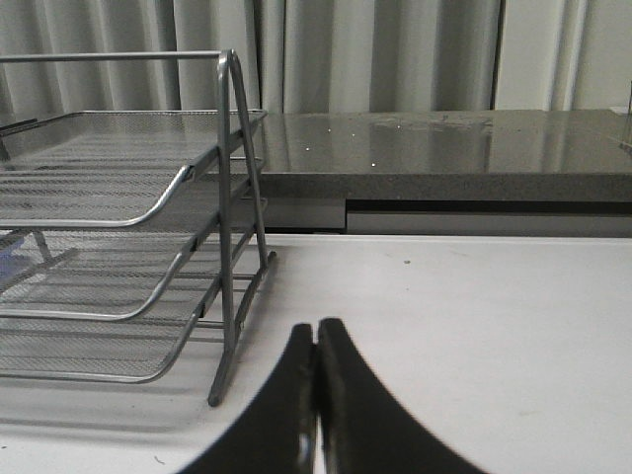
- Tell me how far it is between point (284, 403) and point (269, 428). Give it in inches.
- 0.3 in.
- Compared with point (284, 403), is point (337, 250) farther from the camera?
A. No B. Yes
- B. Yes
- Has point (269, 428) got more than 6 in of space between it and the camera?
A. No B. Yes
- A. No
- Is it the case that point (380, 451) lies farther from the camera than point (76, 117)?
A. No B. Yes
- A. No
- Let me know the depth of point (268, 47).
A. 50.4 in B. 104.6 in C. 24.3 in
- A. 50.4 in
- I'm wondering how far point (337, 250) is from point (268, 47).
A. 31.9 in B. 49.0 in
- A. 31.9 in
